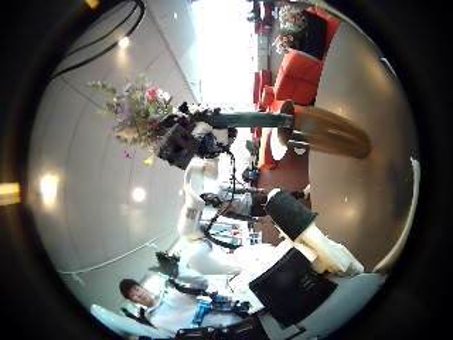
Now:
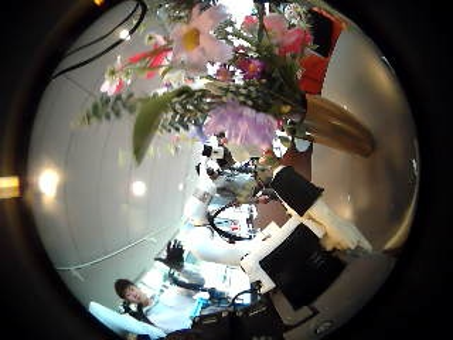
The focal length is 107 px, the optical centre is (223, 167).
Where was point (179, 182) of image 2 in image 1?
[179, 188]
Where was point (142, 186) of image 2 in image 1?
[142, 191]
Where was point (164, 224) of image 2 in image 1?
[165, 229]
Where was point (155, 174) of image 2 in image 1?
[155, 180]
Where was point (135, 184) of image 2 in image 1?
[135, 190]
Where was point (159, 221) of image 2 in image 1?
[159, 227]
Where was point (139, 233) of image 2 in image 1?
[140, 238]
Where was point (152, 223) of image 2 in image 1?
[152, 228]
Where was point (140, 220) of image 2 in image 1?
[141, 225]
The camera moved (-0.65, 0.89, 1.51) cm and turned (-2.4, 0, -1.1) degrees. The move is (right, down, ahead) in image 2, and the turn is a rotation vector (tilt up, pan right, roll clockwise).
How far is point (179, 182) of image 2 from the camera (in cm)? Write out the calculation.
Match in image 1: (179, 188)
Lens distortion: small
Corrected for the turn = (179, 188) rotated by (2.4, 0, 1.1) degrees = (179, 183)
Shift in y = 183 − 182 = 1 px, too small to triangulate
Depth ≈ 314.4 cm
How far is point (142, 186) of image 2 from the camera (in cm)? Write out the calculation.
Match in image 1: (142, 191)
Lens distortion: too large to triangulate
Depth ≈ 185.4 cm
